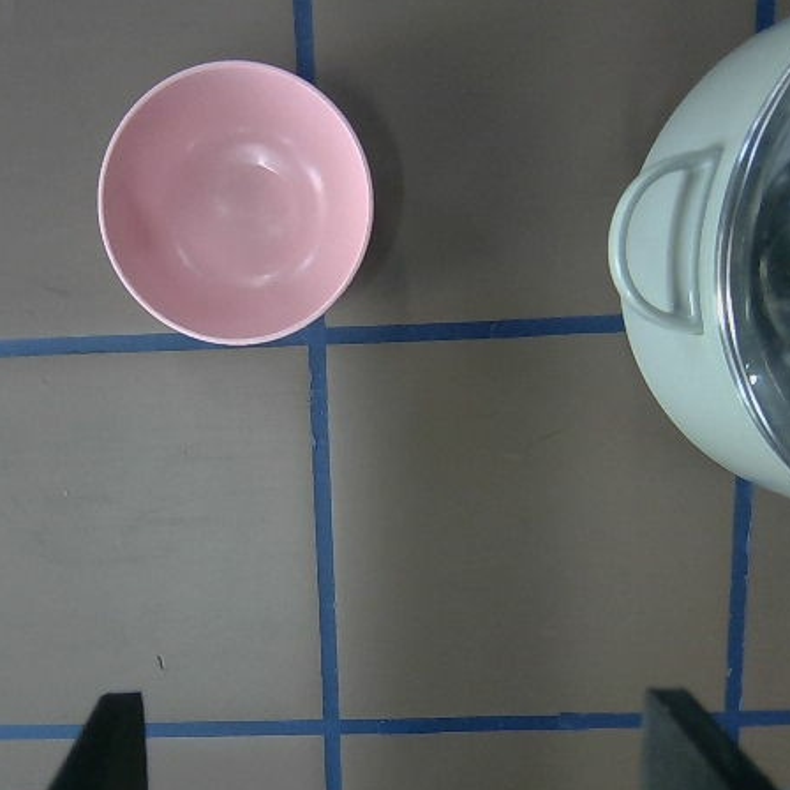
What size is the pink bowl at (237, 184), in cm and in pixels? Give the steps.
Actual span: about 13.2 cm
Edge pixels: (235, 62), (235, 342)
Apparent span = 342 - 62 = 280 px
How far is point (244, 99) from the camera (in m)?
0.405
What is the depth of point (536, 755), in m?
0.493
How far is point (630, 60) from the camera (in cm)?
42.9
